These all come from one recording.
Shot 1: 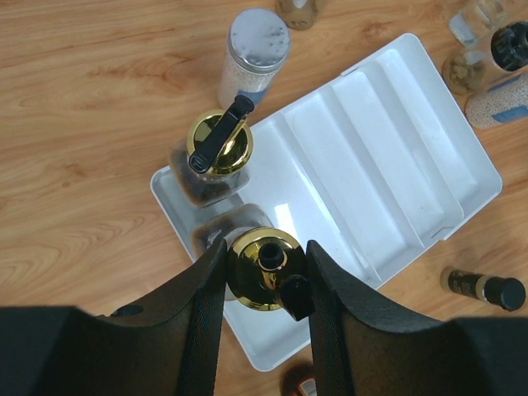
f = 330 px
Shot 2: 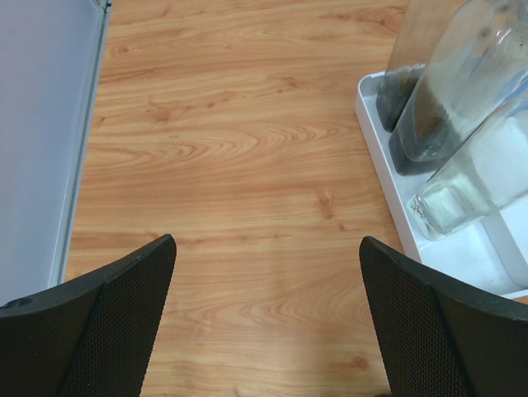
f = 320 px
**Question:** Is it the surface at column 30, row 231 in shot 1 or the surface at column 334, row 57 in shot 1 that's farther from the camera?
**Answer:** the surface at column 334, row 57 in shot 1

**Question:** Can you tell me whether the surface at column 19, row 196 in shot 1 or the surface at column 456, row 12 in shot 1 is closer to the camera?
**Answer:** the surface at column 19, row 196 in shot 1

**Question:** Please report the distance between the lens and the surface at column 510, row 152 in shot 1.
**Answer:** 53.8 centimeters

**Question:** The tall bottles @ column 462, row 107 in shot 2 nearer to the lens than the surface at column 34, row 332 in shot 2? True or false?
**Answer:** false

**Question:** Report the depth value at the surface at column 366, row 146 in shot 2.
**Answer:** 39.7 centimeters

